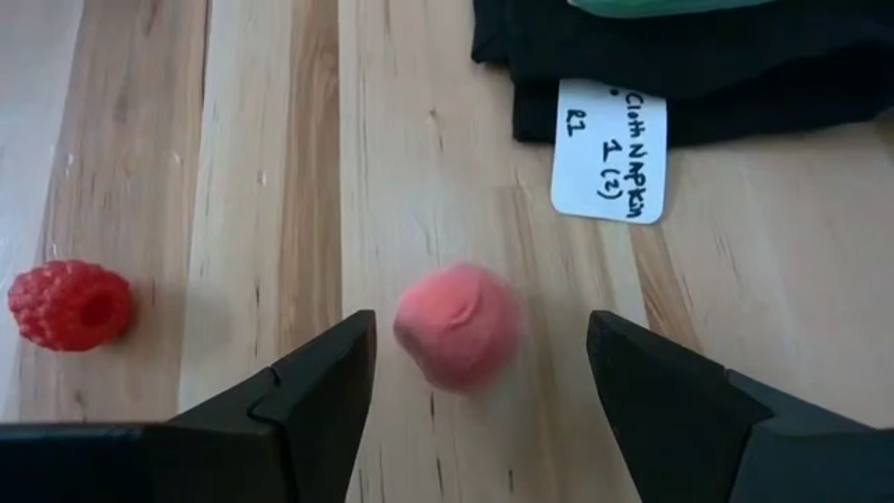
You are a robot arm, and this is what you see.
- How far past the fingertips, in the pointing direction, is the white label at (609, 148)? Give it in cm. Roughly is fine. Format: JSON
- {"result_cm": 5}
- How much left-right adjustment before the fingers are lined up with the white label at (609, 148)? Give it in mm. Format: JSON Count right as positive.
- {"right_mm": 41}
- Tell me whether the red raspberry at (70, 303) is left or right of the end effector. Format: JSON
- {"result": "left"}
